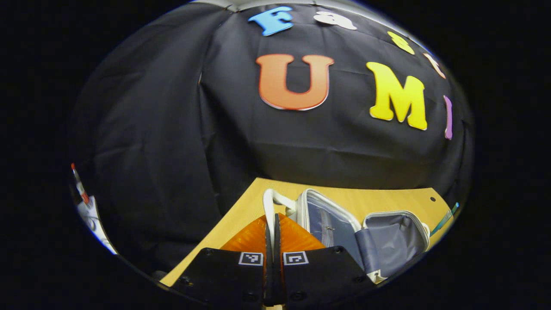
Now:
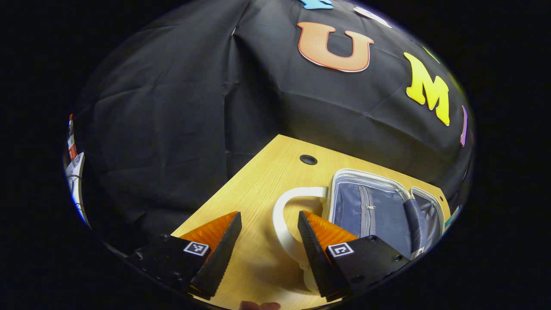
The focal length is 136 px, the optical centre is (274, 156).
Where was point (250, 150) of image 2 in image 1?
[235, 191]
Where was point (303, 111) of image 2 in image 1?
[272, 155]
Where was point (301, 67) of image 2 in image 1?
[265, 114]
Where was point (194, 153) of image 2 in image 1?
[189, 199]
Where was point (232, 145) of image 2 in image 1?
[220, 189]
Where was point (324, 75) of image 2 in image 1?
[286, 120]
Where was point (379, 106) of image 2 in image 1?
[342, 138]
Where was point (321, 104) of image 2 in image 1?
[286, 147]
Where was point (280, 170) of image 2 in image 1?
[255, 213]
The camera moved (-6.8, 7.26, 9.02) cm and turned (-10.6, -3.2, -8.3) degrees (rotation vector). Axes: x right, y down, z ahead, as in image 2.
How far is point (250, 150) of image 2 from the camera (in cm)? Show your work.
Match in image 1: (235, 191)
Lens distortion: too large to triangulate
Estimated depth ≈ 53.7 cm
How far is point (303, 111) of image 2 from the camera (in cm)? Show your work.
Match in image 1: (272, 155)
Lens distortion: too large to triangulate
Estimated depth ≈ 43.1 cm
